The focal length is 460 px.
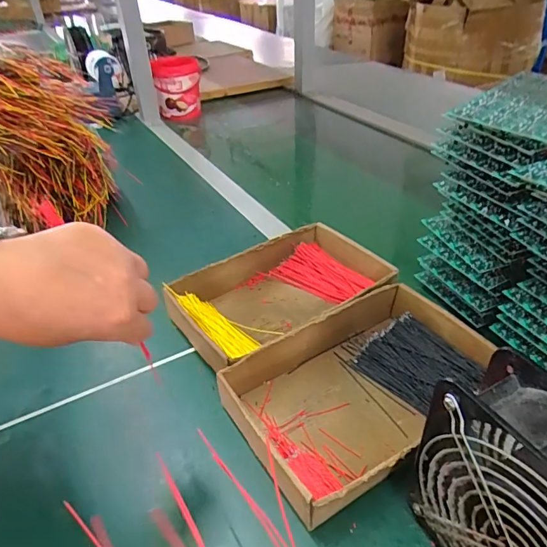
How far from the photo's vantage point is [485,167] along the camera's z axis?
0.45 m

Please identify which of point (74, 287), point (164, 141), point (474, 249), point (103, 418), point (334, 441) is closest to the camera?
point (74, 287)

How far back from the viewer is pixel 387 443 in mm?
384

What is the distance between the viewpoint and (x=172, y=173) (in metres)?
0.92

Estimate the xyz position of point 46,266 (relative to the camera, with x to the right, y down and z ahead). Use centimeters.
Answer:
(-13.0, -0.4, 26.3)

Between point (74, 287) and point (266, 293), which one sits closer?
point (74, 287)

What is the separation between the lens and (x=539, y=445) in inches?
8.67

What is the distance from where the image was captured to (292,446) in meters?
0.38

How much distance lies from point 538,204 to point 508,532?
0.950 feet

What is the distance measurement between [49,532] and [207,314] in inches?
9.61

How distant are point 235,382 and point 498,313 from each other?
0.29 metres

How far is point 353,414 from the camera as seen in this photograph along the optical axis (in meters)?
0.41

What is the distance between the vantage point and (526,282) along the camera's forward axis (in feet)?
1.50

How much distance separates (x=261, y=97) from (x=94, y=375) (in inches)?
43.03

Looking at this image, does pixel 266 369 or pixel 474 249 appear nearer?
pixel 266 369

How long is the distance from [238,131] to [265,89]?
1.016 ft

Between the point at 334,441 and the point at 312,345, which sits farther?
the point at 312,345

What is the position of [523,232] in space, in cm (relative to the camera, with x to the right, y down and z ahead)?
(23.3, -3.8, 42.8)

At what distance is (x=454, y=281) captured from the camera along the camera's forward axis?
20.67 inches

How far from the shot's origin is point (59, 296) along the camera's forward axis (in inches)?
10.24

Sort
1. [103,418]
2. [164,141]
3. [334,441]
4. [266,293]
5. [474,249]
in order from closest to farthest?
[334,441] → [103,418] → [474,249] → [266,293] → [164,141]

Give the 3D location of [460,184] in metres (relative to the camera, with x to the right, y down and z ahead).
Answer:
(0.197, -0.093, 0.486)

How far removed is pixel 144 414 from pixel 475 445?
0.988 feet
